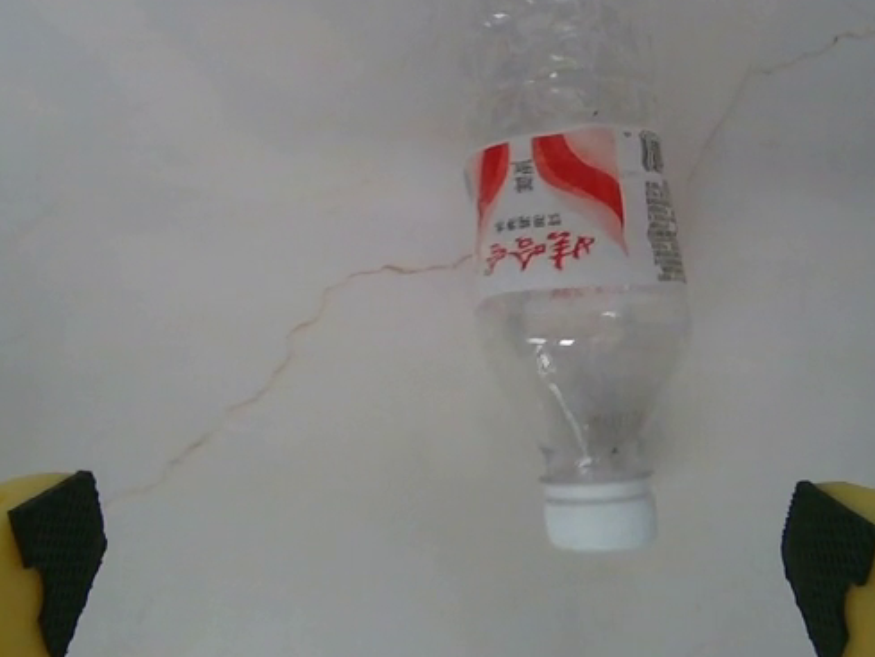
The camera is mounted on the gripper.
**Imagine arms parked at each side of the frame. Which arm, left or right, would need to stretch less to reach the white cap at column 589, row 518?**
right

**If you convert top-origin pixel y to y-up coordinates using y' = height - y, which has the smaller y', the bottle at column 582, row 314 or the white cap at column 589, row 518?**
the white cap

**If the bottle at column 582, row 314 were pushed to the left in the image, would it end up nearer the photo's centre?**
yes

